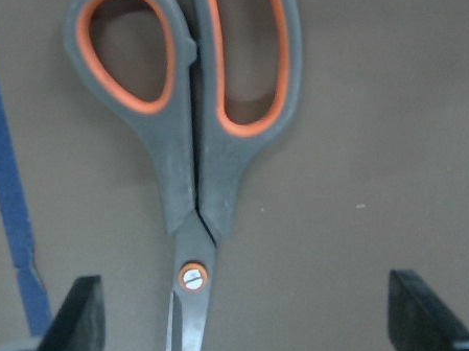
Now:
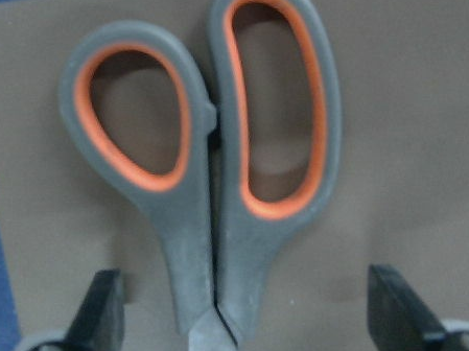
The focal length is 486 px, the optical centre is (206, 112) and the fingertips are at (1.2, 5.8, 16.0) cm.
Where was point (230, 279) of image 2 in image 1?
[208, 187]
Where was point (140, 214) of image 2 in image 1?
[133, 133]
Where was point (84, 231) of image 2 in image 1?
[86, 148]
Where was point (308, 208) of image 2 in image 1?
[274, 127]
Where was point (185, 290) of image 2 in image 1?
[171, 197]
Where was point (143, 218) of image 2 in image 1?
[135, 136]
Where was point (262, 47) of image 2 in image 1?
out of view
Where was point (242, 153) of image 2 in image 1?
[219, 80]
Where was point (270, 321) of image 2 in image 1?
[244, 221]
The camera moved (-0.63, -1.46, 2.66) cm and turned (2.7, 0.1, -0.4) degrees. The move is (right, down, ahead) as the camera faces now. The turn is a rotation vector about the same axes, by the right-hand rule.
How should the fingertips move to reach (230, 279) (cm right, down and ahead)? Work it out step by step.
Match in image 1: (208, 187)
Lens distortion: small
Corrected for the turn = (208, 187) rotated by (-2.7, -0.1, 0.4) degrees = (207, 211)
Parallax in y = 211 - 279 = -68 px
Pixels from centre = 211 - 112 = 99 px
Depth = (focal length × move down - pixels from centre × move ahead) / parallax = (486 × (-1.46) - 99 × 2.66) / (-68) = (-709.56 - 263.34) / (-68) = -972.9 / (-68) = 14.3 cm
Right of the camera = (x - centre x) × depth / focal length = (230 - 206) × 14.3 / 486 = 0.7 cm
Down from the camera = (y - centre y) × depth / focal length = (279 - 112) × 14.3 / 486 = 4.9 cm
Offset = (right, down, depth) - fingertips = (0.7, 4.9, 14.3) - (1.2, 5.8, 16.0) = (-0.5, -0.9, -1.7) cm
Between the fingers? maybe
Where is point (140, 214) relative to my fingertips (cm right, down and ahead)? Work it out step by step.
Match in image 1: (133, 133)
Lens distortion: small
Corrected for the turn = (133, 133) rotated by (-2.7, -0.1, 0.4) degrees = (132, 156)
Parallax in y = 156 - 214 = -58 px
Pixels from centre = 156 - 112 = 44 px
Depth = (focal length × move down - pixels from centre × move ahead) / parallax = (486 × (-1.46) - 44 × 2.66) / (-58) = (-709.56 - 117.04) / (-58) = -826.6 / (-58) = 14.3 cm
Right of the camera = (x - centre x) × depth / focal length = (140 - 206) × 14.3 / 486 = -1.9 cm
Down from the camera = (y - centre y) × depth / focal length = (214 - 112) × 14.3 / 486 = 3.0 cm
Offset = (right, down, depth) - fingertips = (-1.9, 3.0, 14.3) - (1.2, 5.8, 16.0) = (-3.1, -2.8, -1.7) cm
Between the fingers? no
